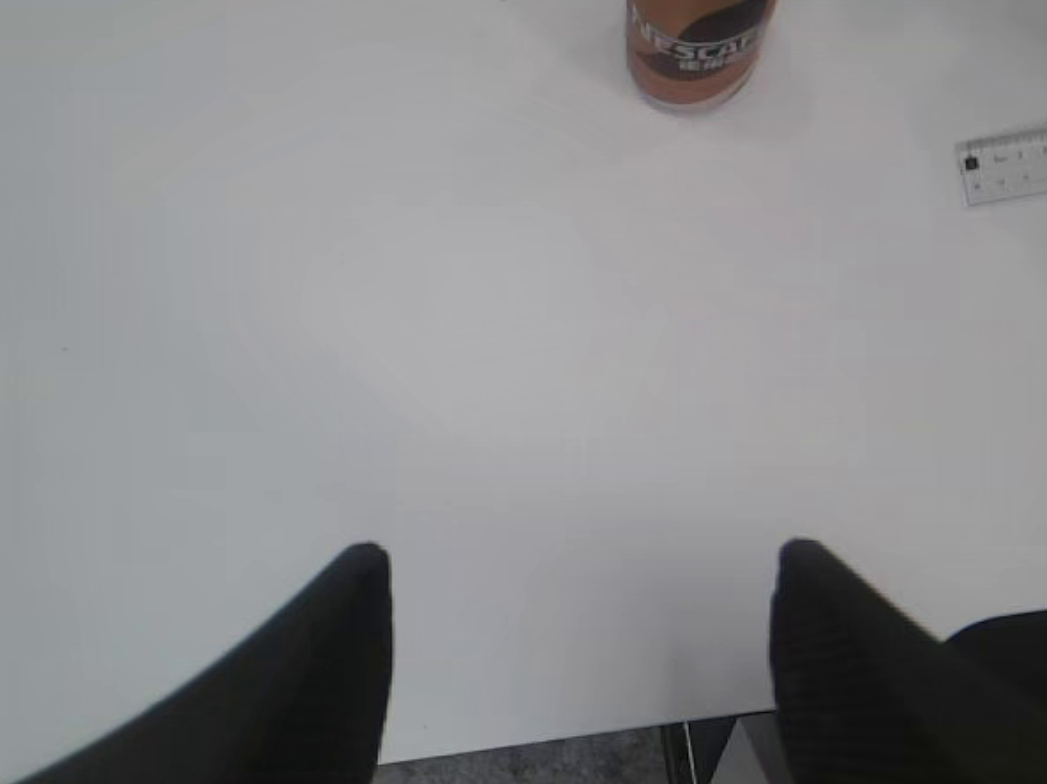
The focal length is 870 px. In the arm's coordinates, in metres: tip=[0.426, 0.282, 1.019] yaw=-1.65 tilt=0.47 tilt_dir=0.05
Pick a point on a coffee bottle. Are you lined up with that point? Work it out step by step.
Coffee bottle: at (696, 32)
Where the gripper would land: (611, 510)
Error right in the picture ≈ 0.030 m
Error up in the picture ≈ 0.176 m
Picture right, in the arm's axes = (cos(yaw), sin(yaw)) = (cos(-1.65), sin(-1.65)) = (-0.079, -0.997)
Picture up, in the arm's axes = (-sin(yaw), cos(yaw)) = (0.997, -0.079)
Move = error right · picture right + error up · picture up = 0.030 · (-0.079, -0.997) + 0.176 · (0.997, -0.079) = (0.173, -0.044) m
Target = tip + move = (0.426, 0.282) + (0.173, -0.044) = (0.599, 0.238) m
Length of the move = √(0.173² + (-0.044)²) = 0.179 m
Lined up (within 0.02 m)? 0.179 ≥ 0.02, so no
